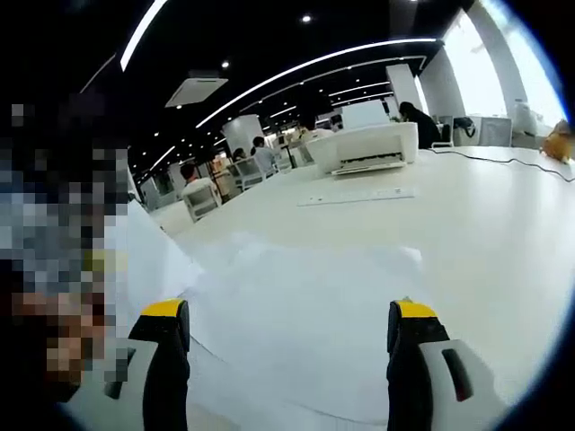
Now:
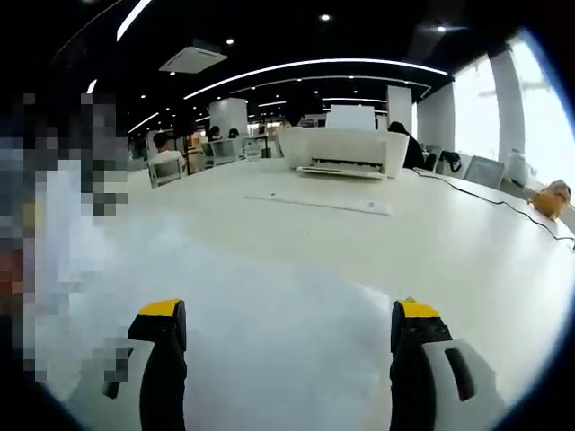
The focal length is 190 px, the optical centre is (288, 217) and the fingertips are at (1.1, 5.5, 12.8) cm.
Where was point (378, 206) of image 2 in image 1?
[405, 191]
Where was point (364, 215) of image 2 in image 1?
[393, 202]
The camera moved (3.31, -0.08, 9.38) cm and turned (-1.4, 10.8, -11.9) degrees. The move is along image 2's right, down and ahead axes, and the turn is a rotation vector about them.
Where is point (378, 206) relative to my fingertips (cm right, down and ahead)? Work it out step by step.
Same point in image 1: (405, 191)
Lens distortion: too large to triangulate
Estimated depth ≈ 31.5 cm
Right of the camera ≈ 16.3 cm
Down from the camera ≈ -2.0 cm
From the fingertips = (right, down, depth) - fingertips = (16.3, -2.0, 31.5) - (1.1, 5.5, 12.8) = (15.2, -7.5, 18.7) cm
Between the fingers? no
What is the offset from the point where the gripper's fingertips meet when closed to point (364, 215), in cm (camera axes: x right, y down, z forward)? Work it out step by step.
Same point in image 1: (393, 202)
Lens distortion: too large to triangulate
Estimated depth ≈ 28.6 cm
Right of the camera ≈ 12.1 cm
Down from the camera ≈ -0.3 cm
From the fingertips = (right, down, depth) - fingertips = (12.1, -0.3, 28.6) - (1.1, 5.5, 12.8) = (11.0, -5.8, 15.8) cm
Between the fingers? no
